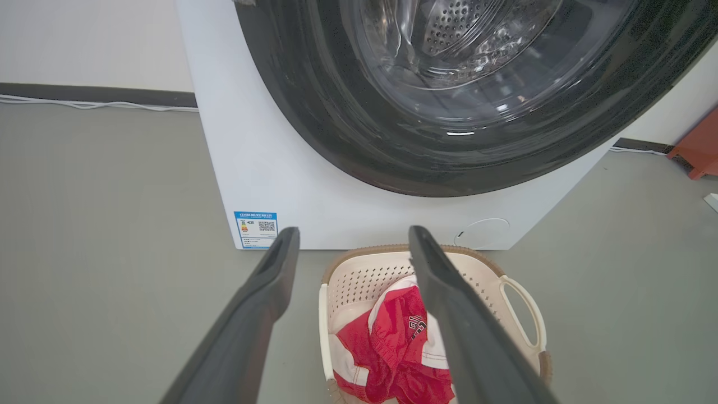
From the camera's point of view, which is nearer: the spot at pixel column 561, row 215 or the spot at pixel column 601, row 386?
The spot at pixel column 601, row 386
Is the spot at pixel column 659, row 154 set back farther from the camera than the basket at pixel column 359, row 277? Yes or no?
Yes
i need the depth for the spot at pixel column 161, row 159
70.4 cm
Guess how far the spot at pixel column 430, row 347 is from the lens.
41.6 cm
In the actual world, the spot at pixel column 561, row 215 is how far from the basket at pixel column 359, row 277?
70.4 cm
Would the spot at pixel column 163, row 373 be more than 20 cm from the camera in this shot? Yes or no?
Yes
